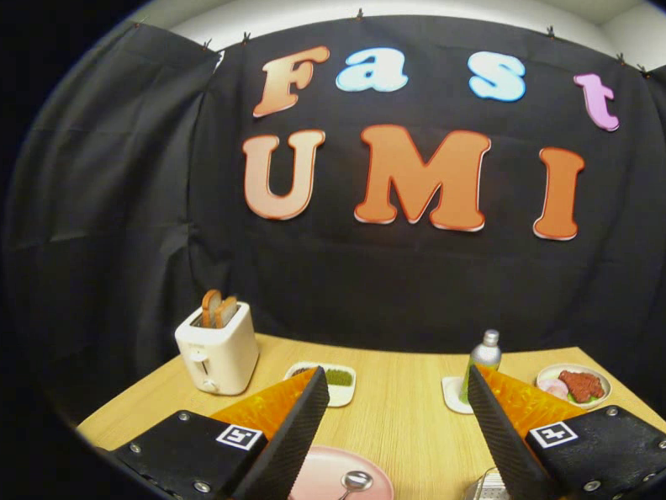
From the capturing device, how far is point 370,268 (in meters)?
0.78

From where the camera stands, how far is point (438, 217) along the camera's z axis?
0.70 meters

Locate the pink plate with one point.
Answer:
[359, 499]

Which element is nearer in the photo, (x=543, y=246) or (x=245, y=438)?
(x=245, y=438)

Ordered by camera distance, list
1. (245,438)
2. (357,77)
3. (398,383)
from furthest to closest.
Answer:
1. (357,77)
2. (398,383)
3. (245,438)

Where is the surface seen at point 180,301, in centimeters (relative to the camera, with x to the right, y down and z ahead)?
(-59.8, 21.2, 92.2)

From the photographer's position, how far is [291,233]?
33.54 inches

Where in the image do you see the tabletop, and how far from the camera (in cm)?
[401, 414], 42.5 cm

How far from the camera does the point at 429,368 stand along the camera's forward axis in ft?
1.94

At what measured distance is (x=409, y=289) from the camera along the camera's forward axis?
29.74 inches

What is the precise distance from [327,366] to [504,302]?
53.6 cm

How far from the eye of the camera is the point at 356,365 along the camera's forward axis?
631 mm

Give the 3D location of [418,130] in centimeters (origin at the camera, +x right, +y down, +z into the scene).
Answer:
(22.0, -39.1, 68.2)

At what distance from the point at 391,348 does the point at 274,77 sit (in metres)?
1.15

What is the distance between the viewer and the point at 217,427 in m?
0.07

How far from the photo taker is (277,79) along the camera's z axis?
803mm

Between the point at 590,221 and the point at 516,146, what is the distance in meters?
0.35

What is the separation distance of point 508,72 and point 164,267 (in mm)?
1368

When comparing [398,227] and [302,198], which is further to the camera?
[302,198]
